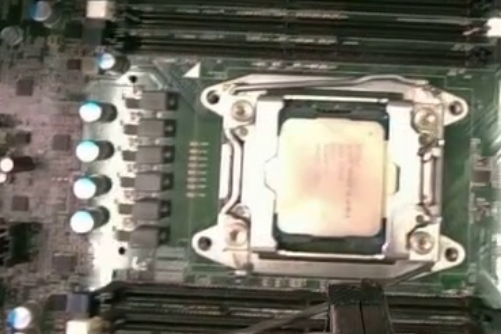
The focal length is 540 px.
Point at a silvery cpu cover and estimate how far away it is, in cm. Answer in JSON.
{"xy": [422, 160], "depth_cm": 20.2}
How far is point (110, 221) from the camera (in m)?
0.20
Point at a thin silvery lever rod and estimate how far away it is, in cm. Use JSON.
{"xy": [266, 326], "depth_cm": 19.7}
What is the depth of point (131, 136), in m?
0.21
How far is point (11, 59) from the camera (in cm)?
21.1
